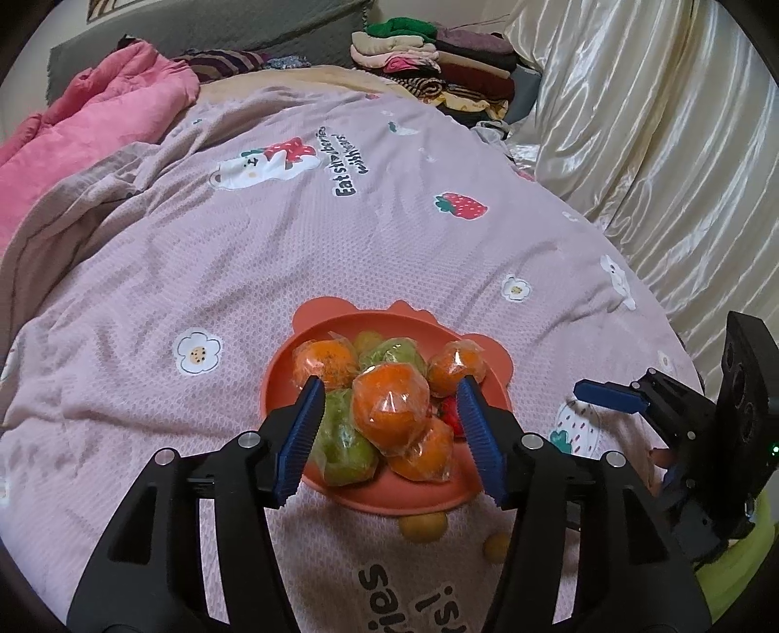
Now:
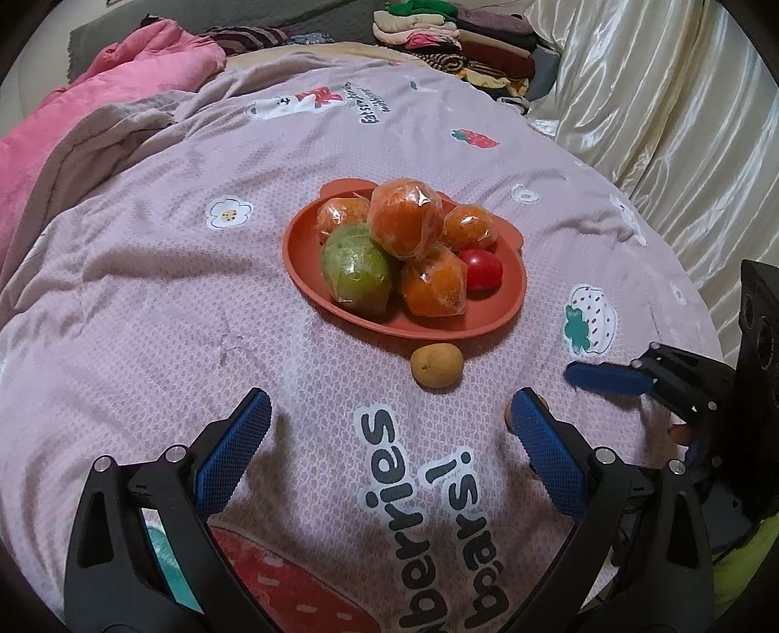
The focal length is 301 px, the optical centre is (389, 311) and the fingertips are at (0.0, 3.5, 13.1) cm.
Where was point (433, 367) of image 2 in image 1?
[420, 532]
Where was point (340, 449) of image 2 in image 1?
[344, 597]
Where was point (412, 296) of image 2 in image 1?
[399, 469]
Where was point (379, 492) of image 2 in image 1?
[378, 619]
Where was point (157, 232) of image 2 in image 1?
[126, 380]
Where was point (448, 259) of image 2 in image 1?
[434, 436]
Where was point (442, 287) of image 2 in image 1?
[428, 466]
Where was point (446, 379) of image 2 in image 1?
[432, 537]
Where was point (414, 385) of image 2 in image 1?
[403, 540]
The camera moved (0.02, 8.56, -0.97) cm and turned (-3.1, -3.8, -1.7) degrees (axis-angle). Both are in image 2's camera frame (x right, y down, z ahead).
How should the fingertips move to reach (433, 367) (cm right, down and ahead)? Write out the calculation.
Same point in image 1: (420, 532)
Lens distortion: too large to triangulate
Depth by eye ≈ 14.4 cm
Right of the camera = (x - centre x) · depth / focal length = (433 - 389) · 14.4 / 301 = 2.1 cm
Down from the camera = (y - centre y) · depth / focal length = (367 - 311) · 14.4 / 301 = 2.7 cm
From the fingertips = (right, down, depth) - fingertips = (2.1, 2.7, 14.4) - (0.0, 3.5, 13.1) = (2.1, -0.8, 1.3) cm
Between the fingers? maybe
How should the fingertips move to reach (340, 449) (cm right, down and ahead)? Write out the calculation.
Same point in image 1: (344, 597)
Lens distortion: too large to triangulate
Depth by eye ≈ 12.5 cm
Right of the camera ≈ -2.2 cm
Down from the camera ≈ 6.3 cm
From the fingertips = (right, down, depth) - fingertips = (-2.2, 6.3, 12.5) - (0.0, 3.5, 13.1) = (-2.2, 2.8, -0.6) cm
Between the fingers? no
